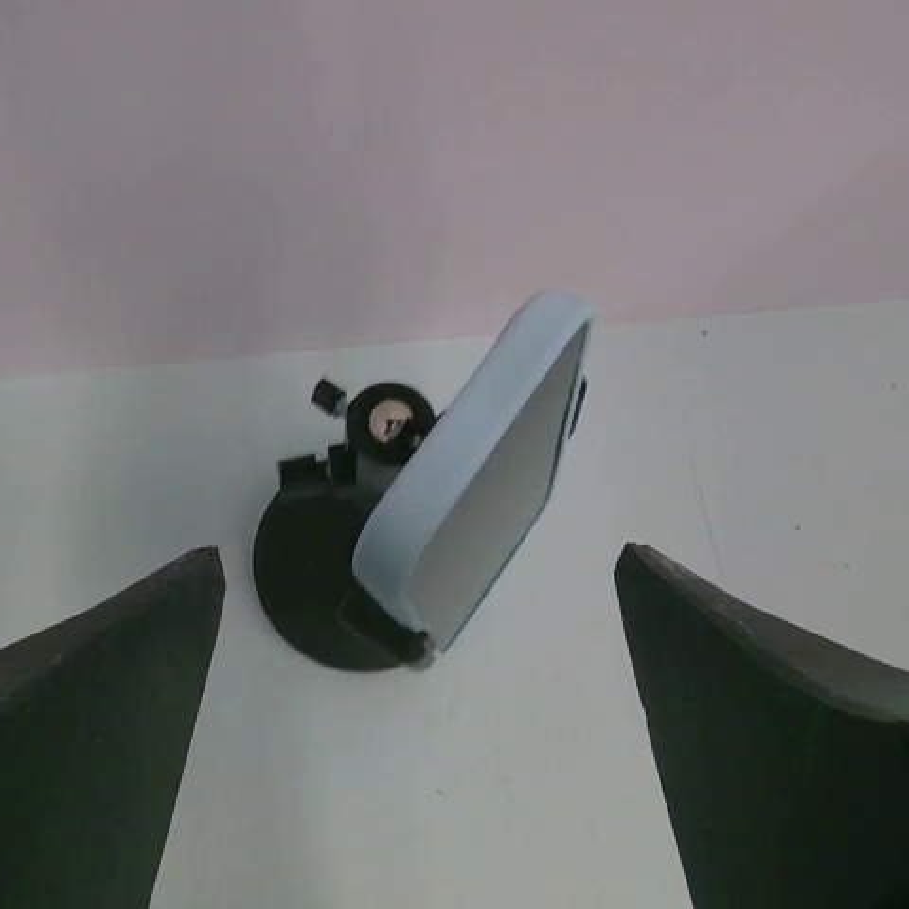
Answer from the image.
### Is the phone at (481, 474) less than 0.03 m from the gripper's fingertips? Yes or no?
yes

